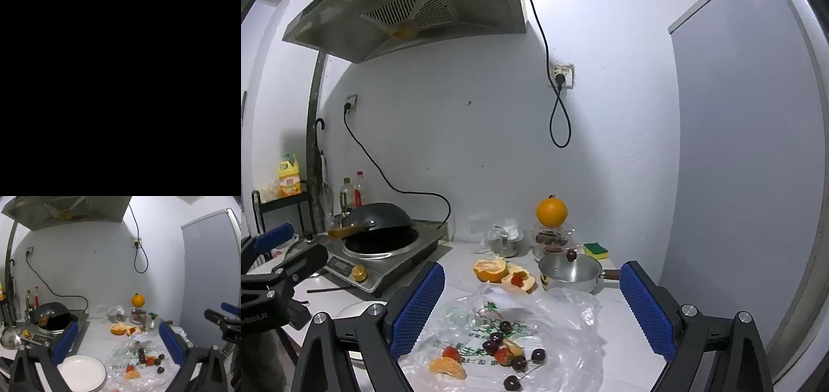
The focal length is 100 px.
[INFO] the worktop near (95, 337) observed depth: 53.8 centimetres
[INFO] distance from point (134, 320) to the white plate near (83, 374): 52.9 centimetres
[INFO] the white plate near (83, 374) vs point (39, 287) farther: point (39, 287)
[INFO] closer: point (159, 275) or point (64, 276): point (64, 276)
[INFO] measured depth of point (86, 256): 73.3 centimetres
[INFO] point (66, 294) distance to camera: 74.7 centimetres
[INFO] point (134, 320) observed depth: 72.8 centimetres
